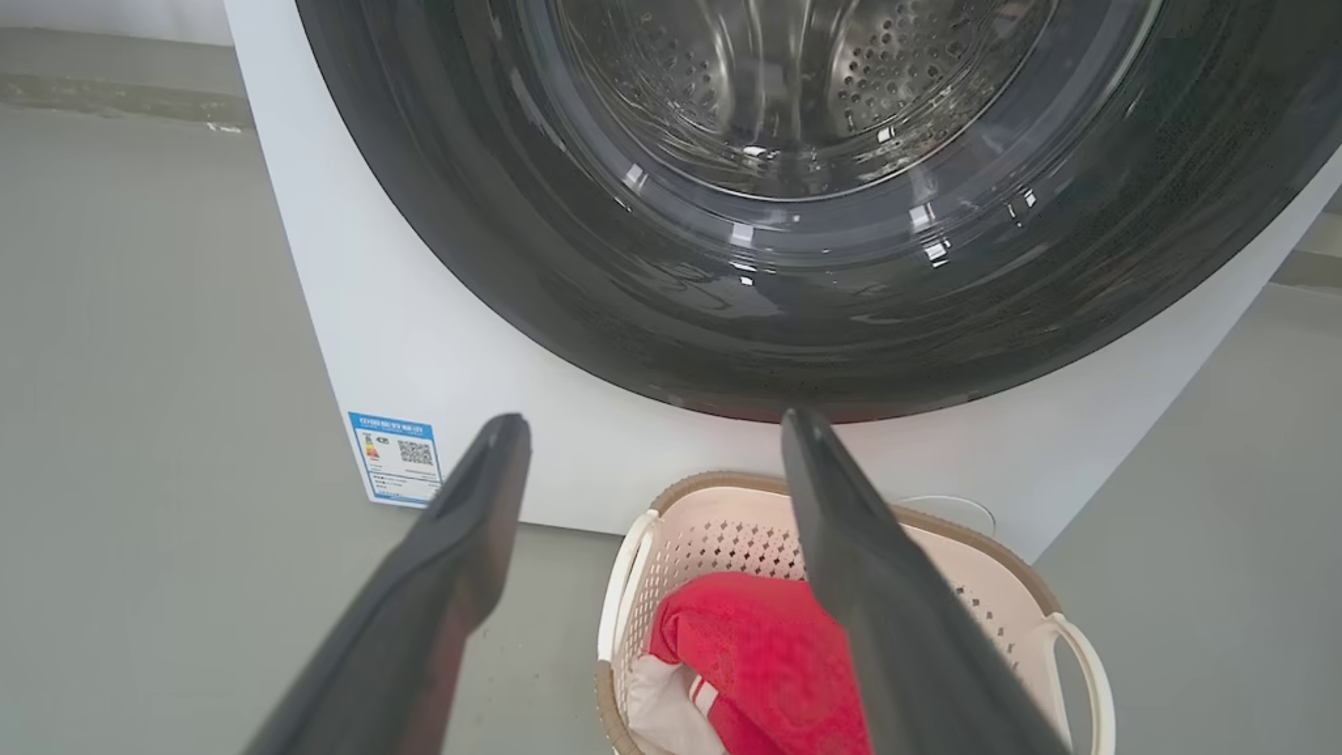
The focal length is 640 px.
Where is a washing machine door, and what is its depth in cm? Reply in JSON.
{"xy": [471, 198], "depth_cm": 34.1}
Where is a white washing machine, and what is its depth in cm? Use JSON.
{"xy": [445, 369], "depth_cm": 46.2}
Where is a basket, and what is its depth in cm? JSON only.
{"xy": [1022, 585], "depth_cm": 42.7}
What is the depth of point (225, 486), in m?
0.581
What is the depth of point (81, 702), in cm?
42.5
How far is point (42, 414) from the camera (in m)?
0.618
